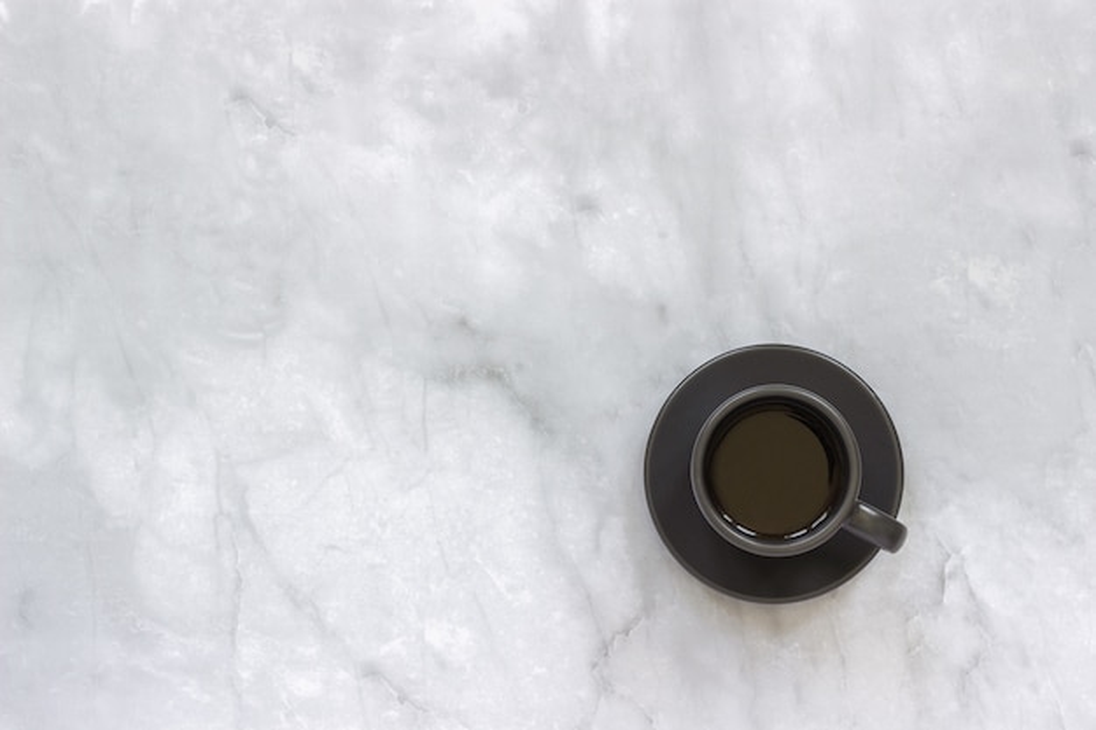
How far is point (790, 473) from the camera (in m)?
0.880
